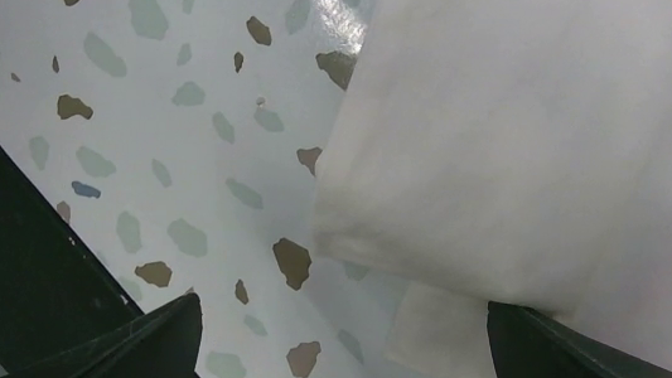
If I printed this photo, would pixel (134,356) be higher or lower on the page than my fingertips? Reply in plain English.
In the photo, pixel (134,356) appears lower than the fingertips.
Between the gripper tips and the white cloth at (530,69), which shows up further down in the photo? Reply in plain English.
In the photo, the gripper tips appear further down.
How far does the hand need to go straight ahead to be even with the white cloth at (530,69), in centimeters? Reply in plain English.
For the fingertips to be even with the white cloth at (530,69), the arm must advance 3.7 cm.
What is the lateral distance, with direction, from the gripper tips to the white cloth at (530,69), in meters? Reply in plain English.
For the fingers to line up with the white cloth at (530,69), the hand should shift 0.049 m right.
